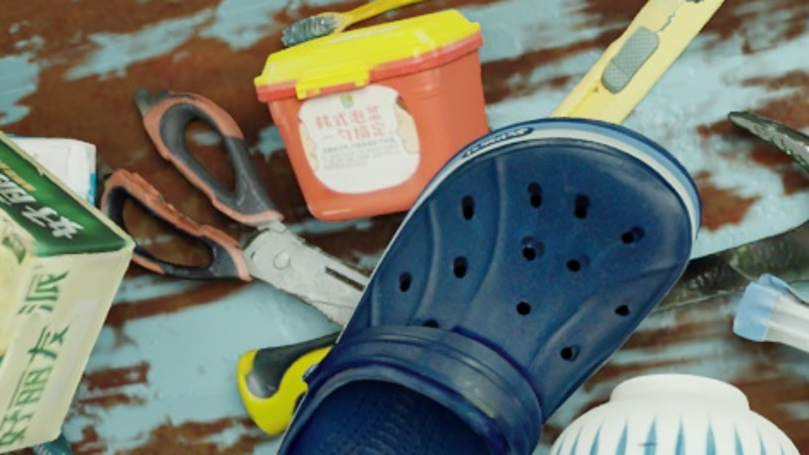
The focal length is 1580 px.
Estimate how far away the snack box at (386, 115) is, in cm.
70.4
